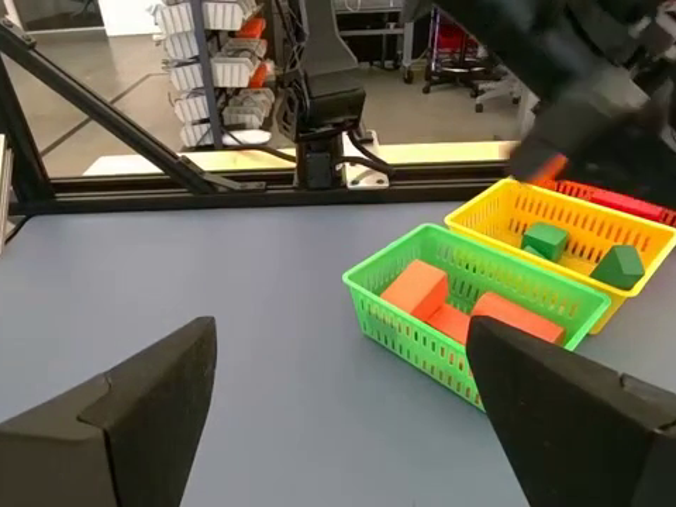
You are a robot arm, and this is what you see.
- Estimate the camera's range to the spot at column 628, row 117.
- The camera is 202 millimetres from the spot at column 628, row 117.
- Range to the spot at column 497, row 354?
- About 95 millimetres from the camera.
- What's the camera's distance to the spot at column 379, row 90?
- Close to 3626 millimetres.
